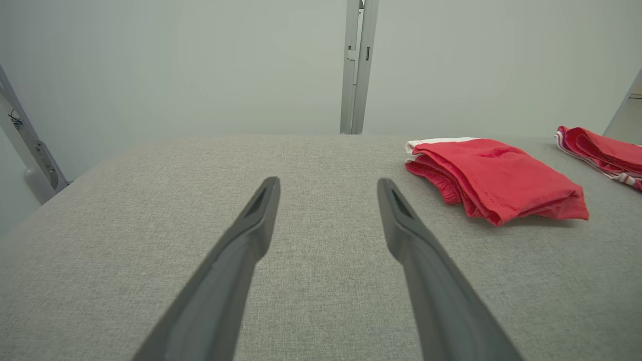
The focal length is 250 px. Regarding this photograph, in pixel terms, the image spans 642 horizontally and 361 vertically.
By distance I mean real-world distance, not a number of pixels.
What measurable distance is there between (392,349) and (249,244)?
0.166 m

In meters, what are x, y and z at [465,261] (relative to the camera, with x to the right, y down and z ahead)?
(0.139, 0.086, 0.232)

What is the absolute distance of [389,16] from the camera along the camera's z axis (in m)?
0.655

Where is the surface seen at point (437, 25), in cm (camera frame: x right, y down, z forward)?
(32.5, -40.8, 67.2)

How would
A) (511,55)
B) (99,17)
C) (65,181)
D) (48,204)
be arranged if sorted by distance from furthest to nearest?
(65,181)
(511,55)
(99,17)
(48,204)

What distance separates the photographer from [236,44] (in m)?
0.673

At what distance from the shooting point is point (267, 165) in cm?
37.1

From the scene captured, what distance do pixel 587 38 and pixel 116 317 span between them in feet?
4.015

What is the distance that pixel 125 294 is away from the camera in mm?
202

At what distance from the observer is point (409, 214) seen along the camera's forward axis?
0.301 feet

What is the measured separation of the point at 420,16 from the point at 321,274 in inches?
28.74

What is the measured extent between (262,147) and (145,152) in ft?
0.684

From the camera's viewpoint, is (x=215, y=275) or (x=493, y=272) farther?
(x=493, y=272)

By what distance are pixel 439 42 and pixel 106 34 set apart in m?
0.928

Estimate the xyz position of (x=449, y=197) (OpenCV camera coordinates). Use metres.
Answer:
(0.150, 0.030, 0.286)

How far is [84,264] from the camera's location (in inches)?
8.82

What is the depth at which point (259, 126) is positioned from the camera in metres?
0.800

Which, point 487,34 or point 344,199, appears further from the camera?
point 487,34

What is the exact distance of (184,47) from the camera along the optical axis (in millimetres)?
669

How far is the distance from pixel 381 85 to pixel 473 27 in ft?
0.970

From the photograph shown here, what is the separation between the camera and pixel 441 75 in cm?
74.3

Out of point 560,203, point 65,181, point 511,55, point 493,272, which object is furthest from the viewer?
point 65,181

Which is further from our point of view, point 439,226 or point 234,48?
point 234,48
